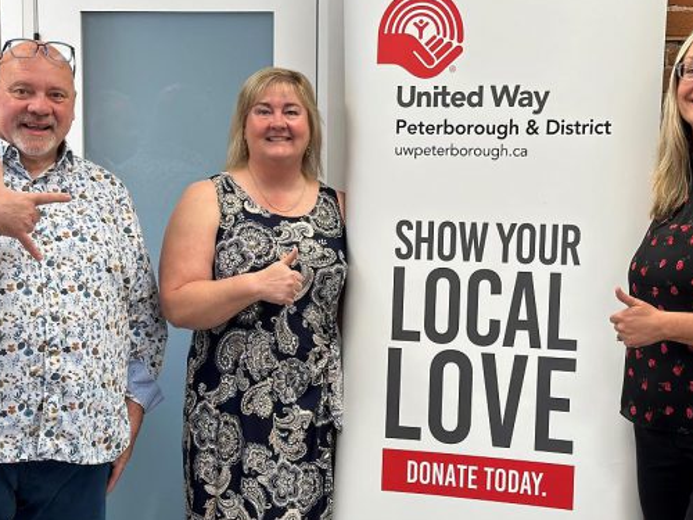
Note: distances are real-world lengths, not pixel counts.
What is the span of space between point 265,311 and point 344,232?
11.8 inches

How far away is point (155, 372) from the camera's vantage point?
2.35 m

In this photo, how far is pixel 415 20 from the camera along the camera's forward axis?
2316 millimetres

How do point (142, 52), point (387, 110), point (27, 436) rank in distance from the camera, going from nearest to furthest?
point (27, 436), point (387, 110), point (142, 52)

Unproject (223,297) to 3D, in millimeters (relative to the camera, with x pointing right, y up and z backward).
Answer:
(-272, -83, -2186)

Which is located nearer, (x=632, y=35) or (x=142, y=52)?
(x=632, y=35)

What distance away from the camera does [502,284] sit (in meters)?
2.32

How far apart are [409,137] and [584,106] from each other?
1.34 ft

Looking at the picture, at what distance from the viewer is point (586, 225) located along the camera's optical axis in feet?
7.47

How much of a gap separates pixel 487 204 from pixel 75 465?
1095 millimetres

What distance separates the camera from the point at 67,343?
201 cm

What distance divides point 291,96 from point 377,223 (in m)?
0.36

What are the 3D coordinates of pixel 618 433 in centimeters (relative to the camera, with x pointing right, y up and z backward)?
(63, -40, -225)

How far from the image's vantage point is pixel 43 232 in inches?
79.8

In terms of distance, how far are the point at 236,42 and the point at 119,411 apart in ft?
4.11

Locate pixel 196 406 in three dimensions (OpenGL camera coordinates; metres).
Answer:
(-0.35, -0.34, -2.29)

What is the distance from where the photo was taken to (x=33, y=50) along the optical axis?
6.89 ft

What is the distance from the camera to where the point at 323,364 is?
231 cm

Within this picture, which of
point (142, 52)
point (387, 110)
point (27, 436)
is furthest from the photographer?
point (142, 52)

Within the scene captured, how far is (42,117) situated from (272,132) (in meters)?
0.52

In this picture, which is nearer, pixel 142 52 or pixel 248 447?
pixel 248 447

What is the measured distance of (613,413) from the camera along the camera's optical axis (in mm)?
2261

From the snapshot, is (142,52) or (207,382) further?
(142,52)
